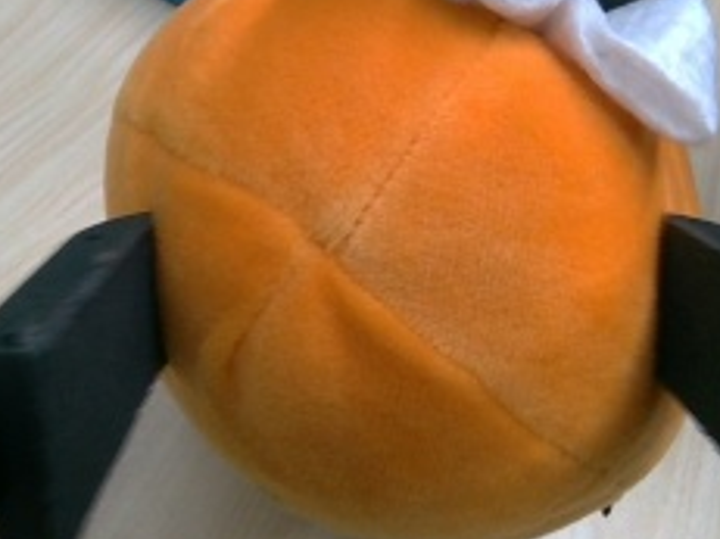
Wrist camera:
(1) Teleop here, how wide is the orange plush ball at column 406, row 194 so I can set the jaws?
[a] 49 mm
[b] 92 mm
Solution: [b]
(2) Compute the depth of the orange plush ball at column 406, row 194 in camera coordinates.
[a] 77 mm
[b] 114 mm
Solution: [a]
